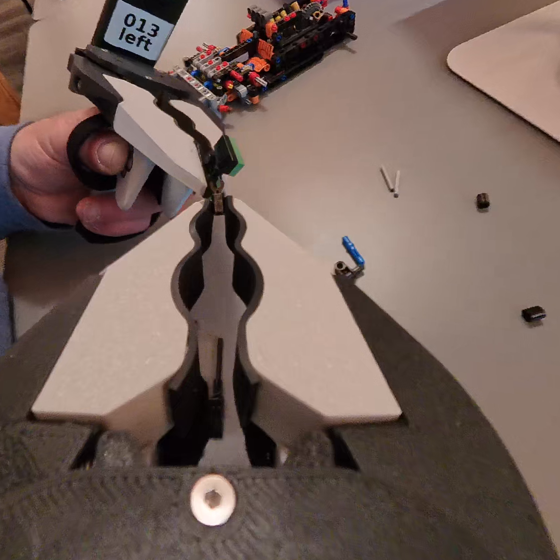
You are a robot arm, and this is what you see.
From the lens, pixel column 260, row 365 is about 7 centimeters away.
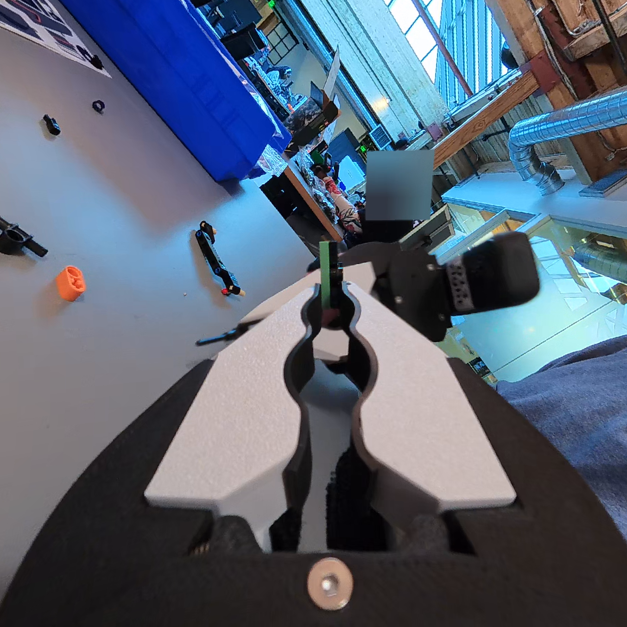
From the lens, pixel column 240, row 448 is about 7 centimeters away.
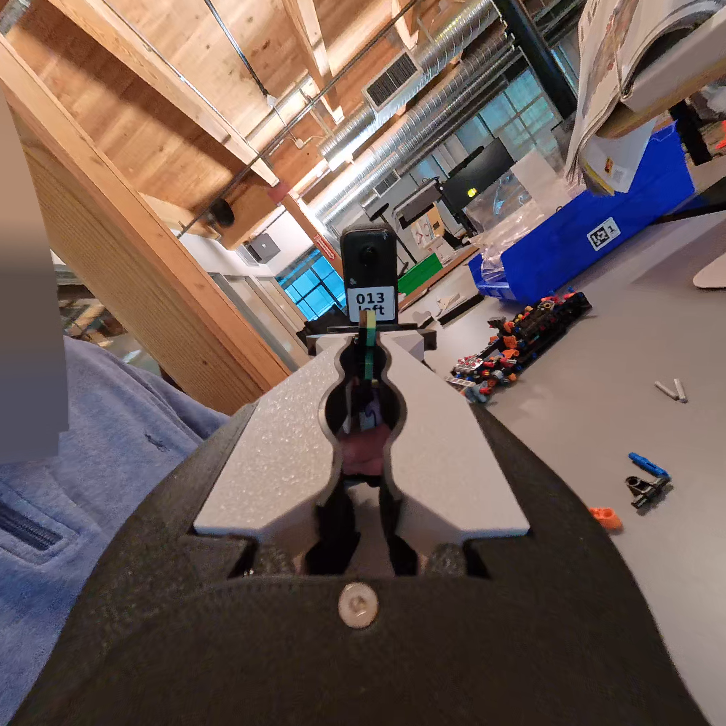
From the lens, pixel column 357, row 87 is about 466 centimeters away.
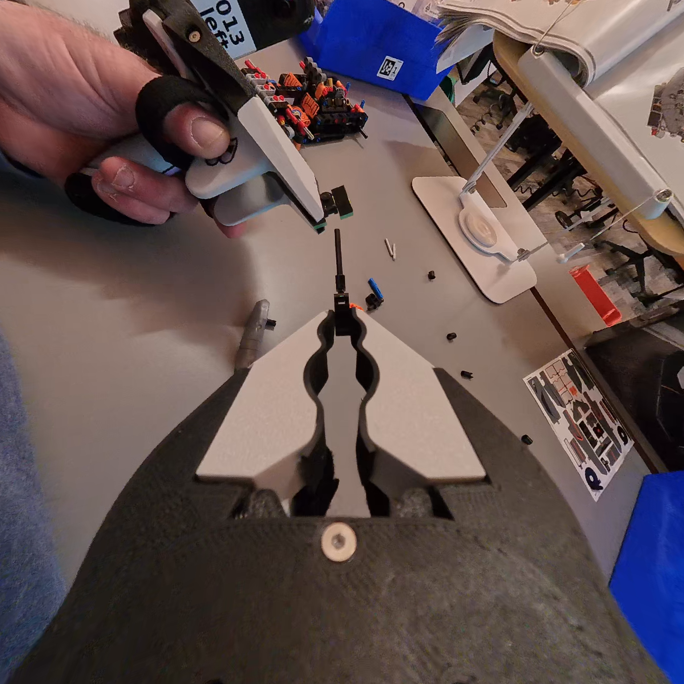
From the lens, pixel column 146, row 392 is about 19 centimeters away.
